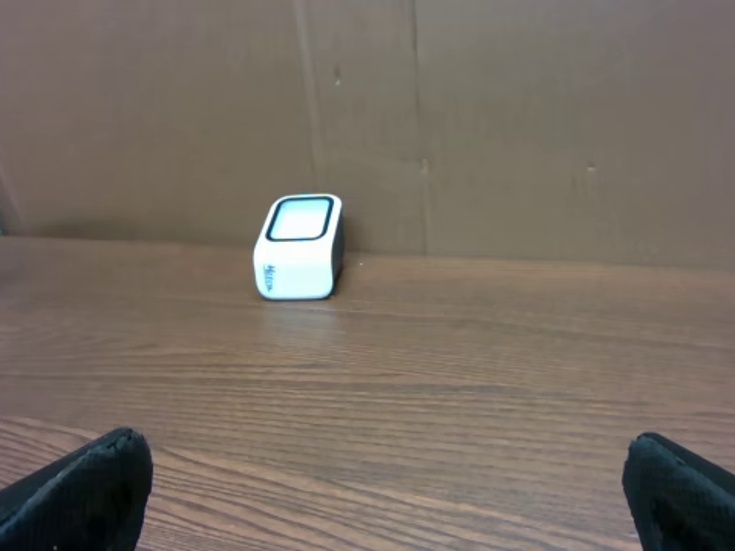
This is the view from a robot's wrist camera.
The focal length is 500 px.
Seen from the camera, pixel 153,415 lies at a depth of 41.3 centimetres.
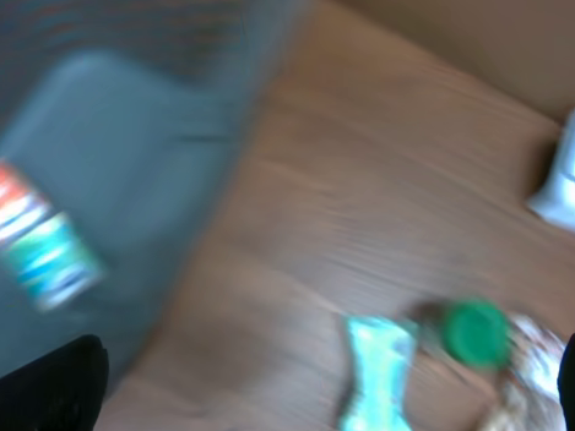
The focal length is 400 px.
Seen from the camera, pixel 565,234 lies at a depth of 49.7 centimetres.
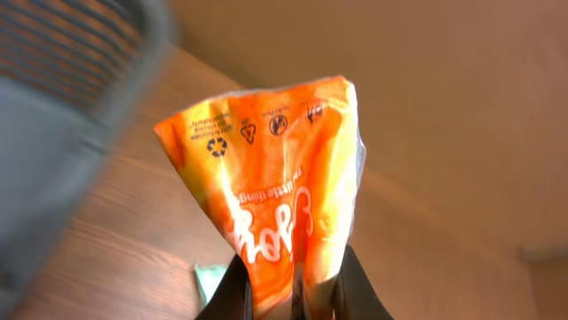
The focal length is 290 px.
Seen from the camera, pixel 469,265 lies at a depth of 79.2 centimetres.
